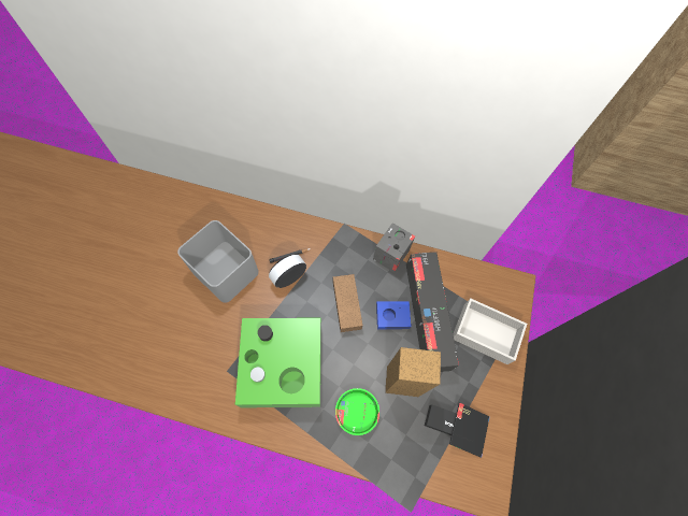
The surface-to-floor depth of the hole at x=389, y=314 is 1.9 cm.
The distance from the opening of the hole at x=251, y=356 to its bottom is 4.5 cm.
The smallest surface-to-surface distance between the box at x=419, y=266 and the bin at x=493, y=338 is 1.6 cm.
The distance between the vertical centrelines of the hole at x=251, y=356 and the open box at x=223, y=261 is 23.2 cm.
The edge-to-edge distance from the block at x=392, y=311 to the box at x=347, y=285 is 3.5 cm.
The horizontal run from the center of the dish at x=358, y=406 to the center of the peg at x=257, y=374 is 21.1 cm.
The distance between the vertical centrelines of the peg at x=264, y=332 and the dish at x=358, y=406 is 24.2 cm.
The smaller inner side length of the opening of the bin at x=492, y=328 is 8.0 cm.
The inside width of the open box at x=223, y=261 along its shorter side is 10.7 cm.
